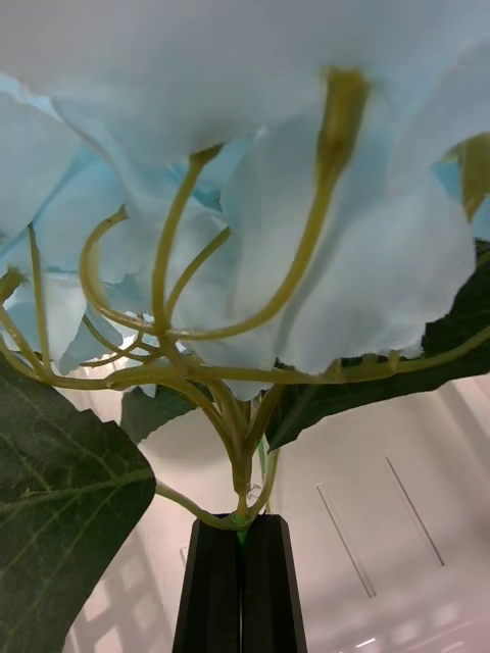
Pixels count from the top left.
the point at (x=351, y=519) z-depth	268 millimeters.
the point at (x=312, y=464) observed depth	282 millimeters.
the point at (x=351, y=436) camera range	282 millimeters.
the point at (x=212, y=444) distance from the point at (x=312, y=464)	74 millimeters.
the point at (x=212, y=444) camera depth	298 millimeters.
the point at (x=405, y=629) z-depth	246 millimeters.
